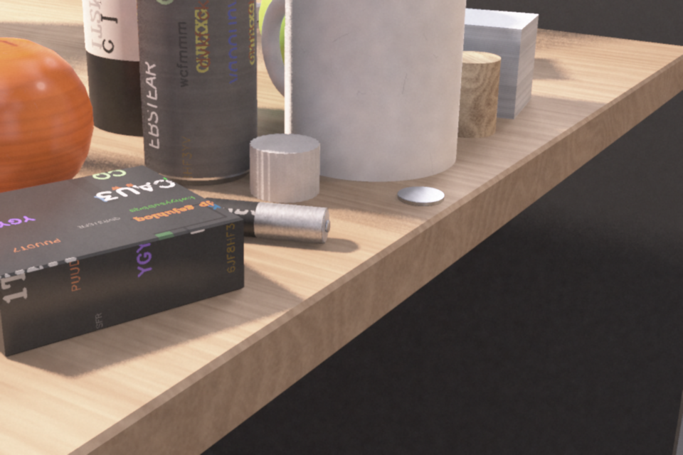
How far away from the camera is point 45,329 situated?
326mm

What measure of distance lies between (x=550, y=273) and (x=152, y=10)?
68.0cm

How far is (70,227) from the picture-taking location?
349 millimetres

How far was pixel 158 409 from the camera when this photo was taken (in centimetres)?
30.0

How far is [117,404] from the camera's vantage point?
11.69 inches

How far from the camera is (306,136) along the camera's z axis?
472mm

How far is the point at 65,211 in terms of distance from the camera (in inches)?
14.29

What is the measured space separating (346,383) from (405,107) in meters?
0.793

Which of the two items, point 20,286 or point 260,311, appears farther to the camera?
point 260,311

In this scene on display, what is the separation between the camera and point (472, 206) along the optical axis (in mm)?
474

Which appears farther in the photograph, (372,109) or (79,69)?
(79,69)

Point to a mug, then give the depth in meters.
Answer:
(371, 82), 0.468 meters

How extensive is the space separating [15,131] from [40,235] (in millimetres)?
80

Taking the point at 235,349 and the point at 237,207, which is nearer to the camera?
the point at 235,349

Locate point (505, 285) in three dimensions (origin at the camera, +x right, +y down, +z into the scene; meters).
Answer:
(0.169, 0.060, 1.077)

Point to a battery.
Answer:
[279, 220]

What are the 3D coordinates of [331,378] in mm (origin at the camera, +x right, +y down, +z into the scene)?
(-12, 180, 1241)

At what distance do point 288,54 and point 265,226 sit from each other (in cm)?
11.7

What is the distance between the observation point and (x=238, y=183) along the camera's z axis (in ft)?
1.567
